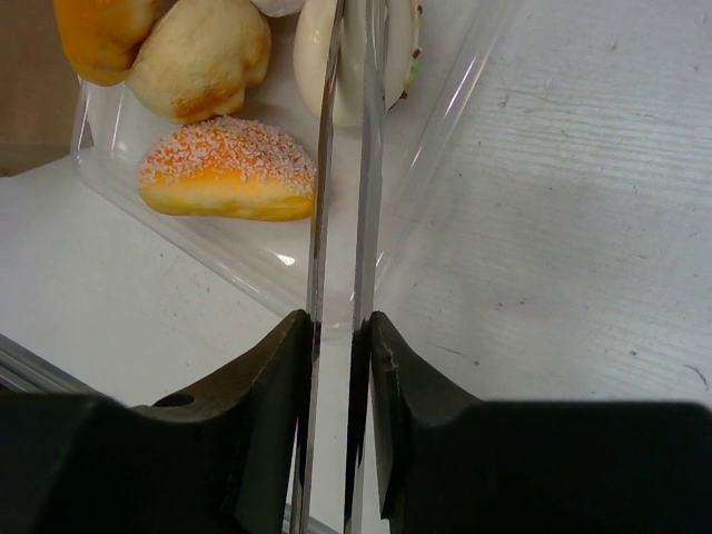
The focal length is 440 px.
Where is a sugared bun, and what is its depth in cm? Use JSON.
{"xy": [224, 166], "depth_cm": 20.5}
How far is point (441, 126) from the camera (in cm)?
21.6
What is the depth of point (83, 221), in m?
0.346
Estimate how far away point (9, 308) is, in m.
0.418
